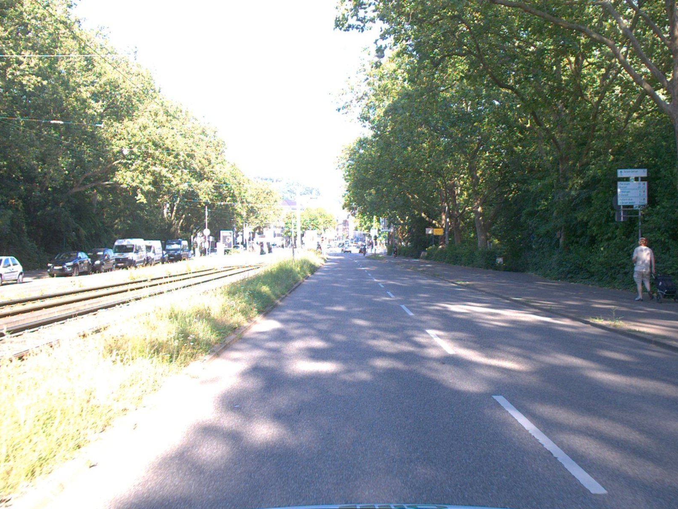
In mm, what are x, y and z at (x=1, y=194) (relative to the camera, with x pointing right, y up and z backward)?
(-22716, 3861, -46674)

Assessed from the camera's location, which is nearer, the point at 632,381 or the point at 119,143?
the point at 632,381

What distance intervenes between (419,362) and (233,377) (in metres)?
2.59

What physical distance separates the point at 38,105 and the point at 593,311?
3725 centimetres

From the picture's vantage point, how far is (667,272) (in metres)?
17.9

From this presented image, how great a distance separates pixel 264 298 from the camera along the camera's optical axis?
17080 millimetres

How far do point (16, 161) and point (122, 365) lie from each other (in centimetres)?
4168

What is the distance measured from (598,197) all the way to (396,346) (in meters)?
17.3

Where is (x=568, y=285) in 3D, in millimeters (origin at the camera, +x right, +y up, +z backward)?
(8204, -1071, -24290)

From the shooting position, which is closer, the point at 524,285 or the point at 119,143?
the point at 524,285

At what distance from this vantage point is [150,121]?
188 ft

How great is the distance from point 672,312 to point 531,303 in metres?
4.94

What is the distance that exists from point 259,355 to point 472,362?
9.95 feet

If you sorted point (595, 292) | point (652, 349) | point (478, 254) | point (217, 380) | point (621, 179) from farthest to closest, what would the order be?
point (478, 254) → point (621, 179) → point (595, 292) → point (652, 349) → point (217, 380)

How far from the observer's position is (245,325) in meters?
13.0

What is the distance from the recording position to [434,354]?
9870 millimetres

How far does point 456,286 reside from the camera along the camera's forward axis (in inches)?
1084

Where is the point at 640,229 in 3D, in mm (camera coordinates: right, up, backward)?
(10281, 810, -23015)

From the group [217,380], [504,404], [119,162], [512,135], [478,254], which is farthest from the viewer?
[119,162]

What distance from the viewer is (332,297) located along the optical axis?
2085 cm

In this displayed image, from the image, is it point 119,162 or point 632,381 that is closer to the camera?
point 632,381

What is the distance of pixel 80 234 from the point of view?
66.0m

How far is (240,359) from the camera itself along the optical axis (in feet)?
30.9
